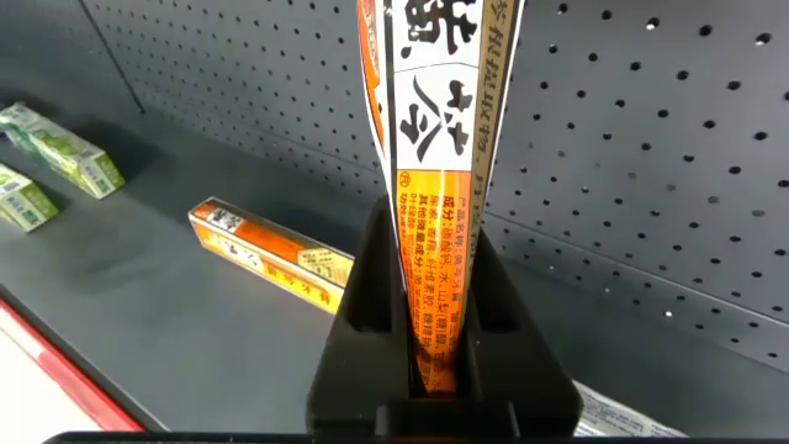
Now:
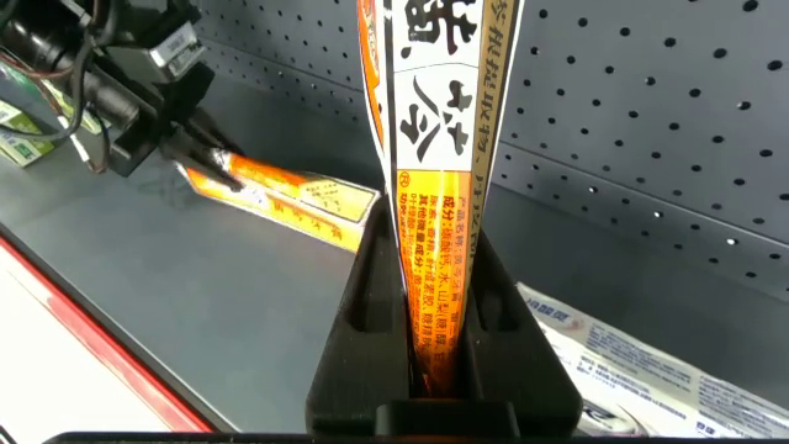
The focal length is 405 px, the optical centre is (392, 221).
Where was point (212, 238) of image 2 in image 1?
[209, 299]
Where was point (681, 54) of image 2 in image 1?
[617, 144]
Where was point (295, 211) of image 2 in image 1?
[287, 275]
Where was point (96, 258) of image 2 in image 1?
[96, 320]
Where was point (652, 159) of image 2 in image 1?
[605, 226]
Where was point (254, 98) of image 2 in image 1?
[250, 164]
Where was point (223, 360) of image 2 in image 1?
[218, 419]
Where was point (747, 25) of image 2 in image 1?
[664, 125]
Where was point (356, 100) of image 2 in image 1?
[345, 169]
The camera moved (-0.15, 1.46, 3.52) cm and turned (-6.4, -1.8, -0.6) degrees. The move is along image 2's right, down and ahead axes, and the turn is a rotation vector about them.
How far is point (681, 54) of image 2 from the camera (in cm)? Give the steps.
Match in image 1: (617, 144)
Lens distortion: small
Corrected for the turn = (617, 144) rotated by (6.4, 1.8, 0.6) degrees = (642, 97)
Parallax in y = 97 − 54 = 43 px
Pixels from centre = 97 − 221 = -124 px
Depth = (focal length × move down − pixels from centre × move ahead) / parallax = (405 × 1.46 − (-124) × 3.52) / 43 = (591.3 − (-436.48)) / 43 = 1027.78 / 43 = 23.9 cm
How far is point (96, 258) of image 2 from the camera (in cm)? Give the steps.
Match in image 1: (96, 320)
Lens distortion: small
Corrected for the turn = (96, 320) rotated by (6.4, 1.8, 0.6) degrees = (120, 269)
Parallax in x = 120 − 96 = 24 px
Pixels from centre = 120 − 392 = -272 px
Depth = (focal length × move right − pixels from centre × move ahead) / parallax = (405 × (-0.15) − (-272) × 3.52) / 24 = (-60.75 − (-957.44)) / 24 = 896.69 / 24 = 37.4 cm
